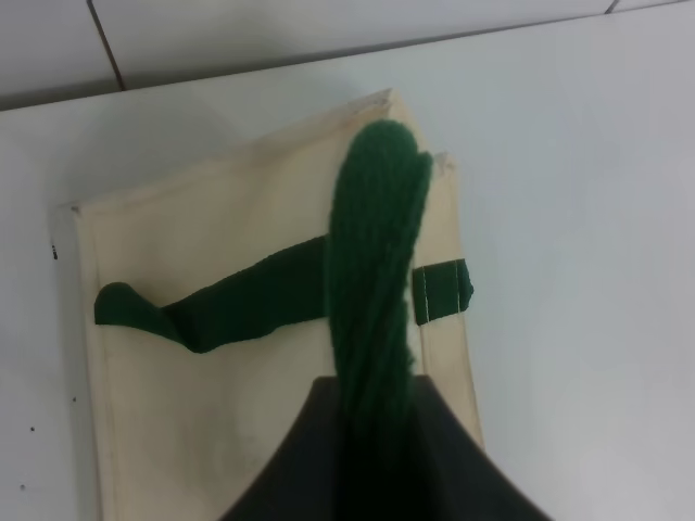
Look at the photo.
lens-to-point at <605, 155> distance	19.5 inches
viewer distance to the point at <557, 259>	18.7 inches
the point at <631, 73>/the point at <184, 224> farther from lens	the point at <631, 73>
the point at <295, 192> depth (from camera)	16.2 inches
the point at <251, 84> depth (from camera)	18.2 inches
